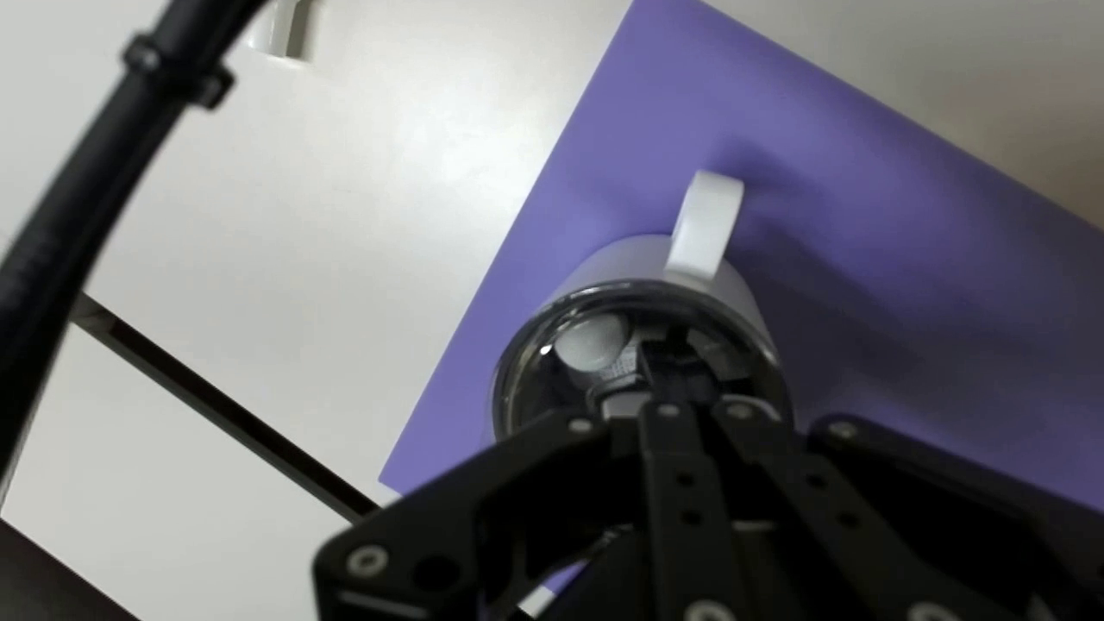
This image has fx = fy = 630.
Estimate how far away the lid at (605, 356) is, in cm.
17.3
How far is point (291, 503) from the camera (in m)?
0.339
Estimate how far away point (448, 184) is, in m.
0.272
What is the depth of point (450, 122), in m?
0.265
